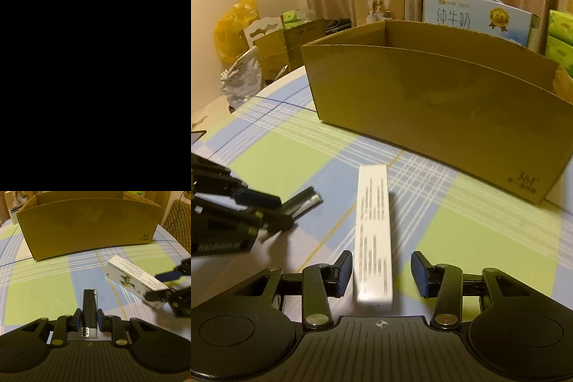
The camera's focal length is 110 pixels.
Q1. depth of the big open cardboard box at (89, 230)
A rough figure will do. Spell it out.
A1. twenty-one centimetres

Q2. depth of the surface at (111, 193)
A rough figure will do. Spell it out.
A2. thirty centimetres

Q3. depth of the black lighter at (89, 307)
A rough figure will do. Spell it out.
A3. sixteen centimetres

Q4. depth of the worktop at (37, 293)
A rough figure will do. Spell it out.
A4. eighteen centimetres

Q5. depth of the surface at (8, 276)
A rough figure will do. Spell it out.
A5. twenty centimetres

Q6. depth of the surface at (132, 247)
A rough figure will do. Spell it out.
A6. twenty-eight centimetres

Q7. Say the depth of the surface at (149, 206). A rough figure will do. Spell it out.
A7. eighteen centimetres

